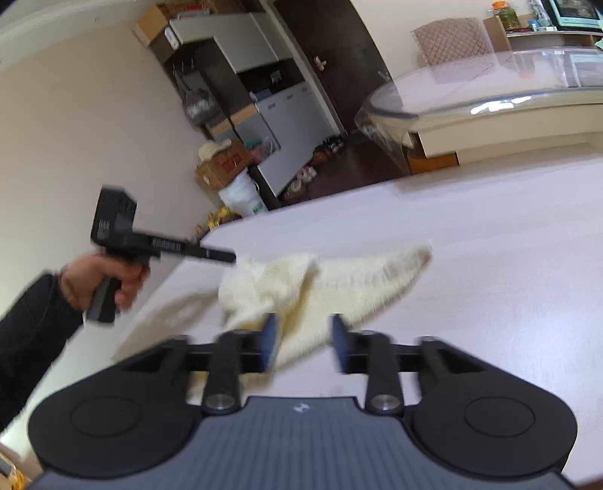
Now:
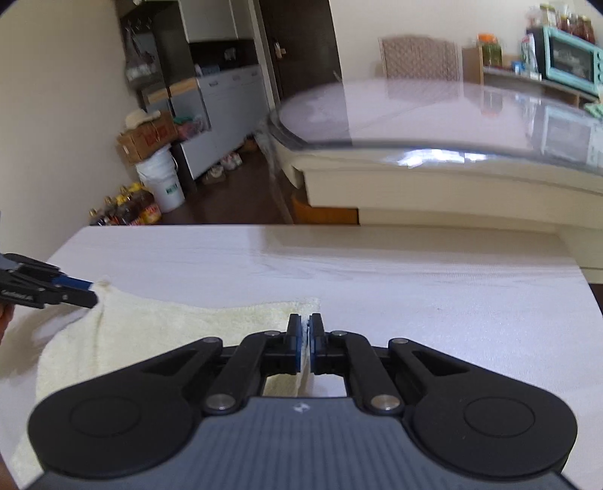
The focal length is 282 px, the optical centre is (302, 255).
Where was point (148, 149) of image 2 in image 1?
[228, 176]
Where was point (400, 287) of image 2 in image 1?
[497, 187]
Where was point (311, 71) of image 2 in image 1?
[355, 76]
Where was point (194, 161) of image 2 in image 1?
[273, 180]
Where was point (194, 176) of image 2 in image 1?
[276, 193]
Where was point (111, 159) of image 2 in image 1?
[194, 190]
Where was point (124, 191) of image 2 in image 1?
[212, 217]
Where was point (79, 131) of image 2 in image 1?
[157, 170]
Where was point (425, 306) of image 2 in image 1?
[515, 192]
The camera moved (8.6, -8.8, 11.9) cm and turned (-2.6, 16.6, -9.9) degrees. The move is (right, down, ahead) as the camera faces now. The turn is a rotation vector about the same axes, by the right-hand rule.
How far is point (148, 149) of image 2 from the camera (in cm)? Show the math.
In image 1: (228, 176)
Lens distortion: too large to triangulate
Depth by eye ≈ 166.3 cm
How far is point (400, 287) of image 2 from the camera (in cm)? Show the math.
In image 1: (497, 187)
Lens distortion: too large to triangulate
Depth by eye ≈ 21.8 cm
